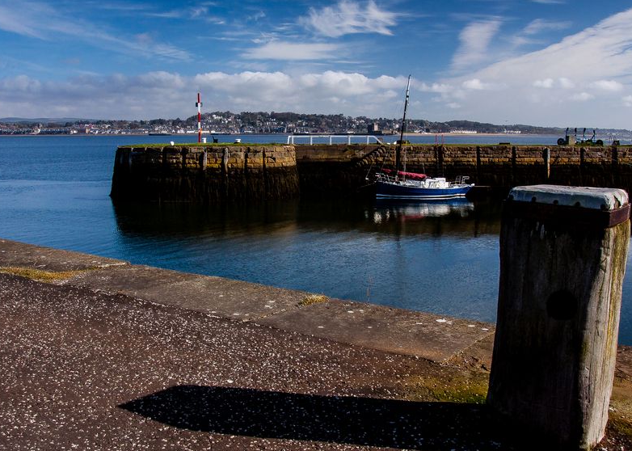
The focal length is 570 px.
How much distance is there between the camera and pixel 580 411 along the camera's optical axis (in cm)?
324

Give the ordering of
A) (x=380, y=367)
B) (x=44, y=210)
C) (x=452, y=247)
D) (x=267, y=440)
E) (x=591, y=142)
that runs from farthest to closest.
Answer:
(x=591, y=142) > (x=44, y=210) > (x=452, y=247) > (x=380, y=367) > (x=267, y=440)

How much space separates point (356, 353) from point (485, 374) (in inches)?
43.4

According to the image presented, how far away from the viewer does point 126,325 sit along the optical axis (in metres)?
5.82

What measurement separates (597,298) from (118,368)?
3.66 metres

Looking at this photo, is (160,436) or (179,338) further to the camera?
(179,338)

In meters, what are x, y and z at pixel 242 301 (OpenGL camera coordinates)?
(-0.84, -0.88, -6.60)

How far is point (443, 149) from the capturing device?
42894 millimetres

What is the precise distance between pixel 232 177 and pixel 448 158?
16.5m

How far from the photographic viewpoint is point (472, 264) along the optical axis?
19.7 metres

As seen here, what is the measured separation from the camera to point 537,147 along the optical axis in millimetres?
40458

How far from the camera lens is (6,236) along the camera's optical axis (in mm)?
26733

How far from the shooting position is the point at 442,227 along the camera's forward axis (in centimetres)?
2893

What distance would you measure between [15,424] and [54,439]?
0.38 meters

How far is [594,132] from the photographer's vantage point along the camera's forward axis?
48156 millimetres

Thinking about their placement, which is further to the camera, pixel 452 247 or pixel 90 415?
pixel 452 247

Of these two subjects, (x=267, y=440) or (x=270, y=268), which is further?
(x=270, y=268)

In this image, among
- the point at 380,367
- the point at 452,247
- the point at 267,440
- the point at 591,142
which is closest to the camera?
the point at 267,440

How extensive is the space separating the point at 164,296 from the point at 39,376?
2.27 m

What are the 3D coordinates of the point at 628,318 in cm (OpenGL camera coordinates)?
(744, -222, -1329)

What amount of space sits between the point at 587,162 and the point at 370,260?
27264 mm

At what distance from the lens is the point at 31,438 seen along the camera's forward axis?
12.0 feet

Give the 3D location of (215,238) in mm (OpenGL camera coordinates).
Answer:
(-4366, -545, -25081)
